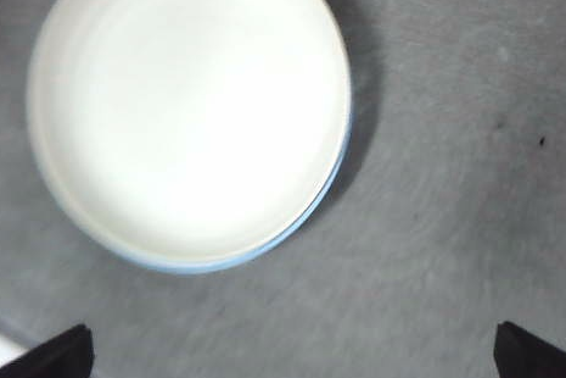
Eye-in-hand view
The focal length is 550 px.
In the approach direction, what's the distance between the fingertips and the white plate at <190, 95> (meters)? 0.255 m.
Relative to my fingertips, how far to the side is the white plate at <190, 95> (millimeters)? 67 mm left.
